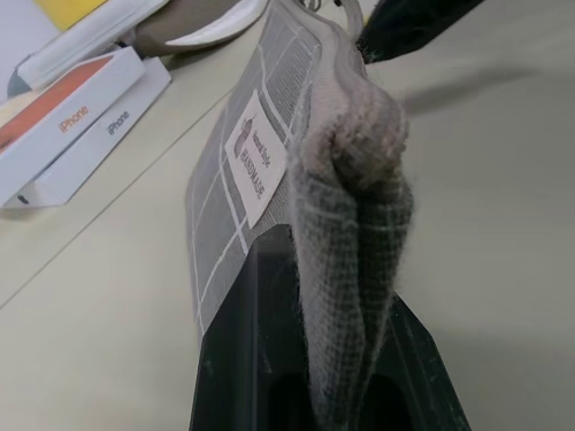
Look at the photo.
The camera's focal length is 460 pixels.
- Compared with the spot at pixel [20, 215], is the spot at pixel [18, 72] closer to the camera? True or false?
- false
- which is nearer, the spot at pixel [108, 102] or the spot at pixel [429, 369]
- the spot at pixel [429, 369]
- Give me the depth of the spot at pixel [262, 90]. In cm, please.
- 14.6 cm
- What distance separates the spot at pixel [428, 15] from the camera (cm)?
- 17.4 cm
- What's the camera depth reading for the spot at pixel [175, 71] (cm)?
- 45.9 cm
